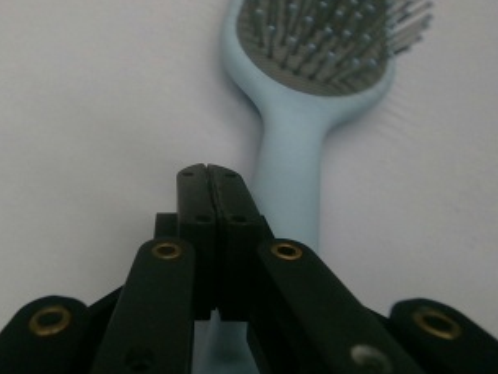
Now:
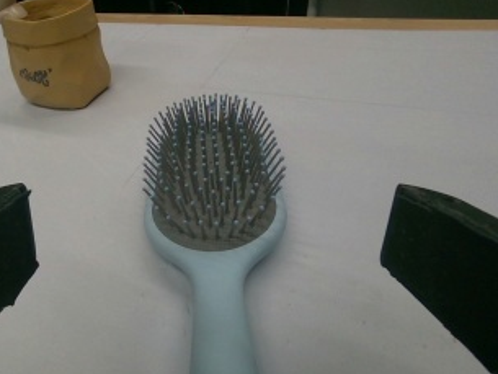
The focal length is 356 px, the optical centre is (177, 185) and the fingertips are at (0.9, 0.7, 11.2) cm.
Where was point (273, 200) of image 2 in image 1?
[388, 57]
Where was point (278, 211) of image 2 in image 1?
[388, 71]
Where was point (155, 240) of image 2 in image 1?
[232, 57]
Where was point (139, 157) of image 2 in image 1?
out of view
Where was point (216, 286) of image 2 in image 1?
[293, 131]
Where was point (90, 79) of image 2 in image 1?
out of view
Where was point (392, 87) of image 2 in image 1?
out of view
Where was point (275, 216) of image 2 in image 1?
[383, 76]
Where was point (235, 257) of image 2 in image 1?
[326, 106]
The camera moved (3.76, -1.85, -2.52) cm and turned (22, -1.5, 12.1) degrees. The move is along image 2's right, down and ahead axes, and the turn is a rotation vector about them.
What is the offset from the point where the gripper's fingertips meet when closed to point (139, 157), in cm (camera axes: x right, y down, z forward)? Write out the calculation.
In image 1: out of view, so can't triangulate
Depth ≈ 24.8 cm
Right of the camera = (x − centre x) × depth / focal length = (139 − 177) × 24.8 / 356 = -2.6 cm
Down from the camera = (y − centre y) × depth / focal length = (157 − 185) × 24.8 / 356 = -2.0 cm
Offset = (right, down, depth) − fingertips = (-2.6, -2.0, 24.8) − (0.9, 0.7, 11.2) = (-3.5, -2.7, 13.6) cm
Between the fingers? no
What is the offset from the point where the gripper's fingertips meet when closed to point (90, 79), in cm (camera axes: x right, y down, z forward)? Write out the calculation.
In image 1: out of view, so can't triangulate
Depth ≈ 30.3 cm
Right of the camera = (x − centre x) × depth / focal length = (90 − 177) × 30.3 / 356 = -7.4 cm
Down from the camera = (y − centre y) × depth / focal length = (79 − 185) × 30.3 / 356 = -9.0 cm
Offset = (right, down, depth) − fingertips = (-7.4, -9.0, 30.3) − (0.9, 0.7, 11.2) = (-8.3, -9.7, 19.1) cm
Between the fingers? no
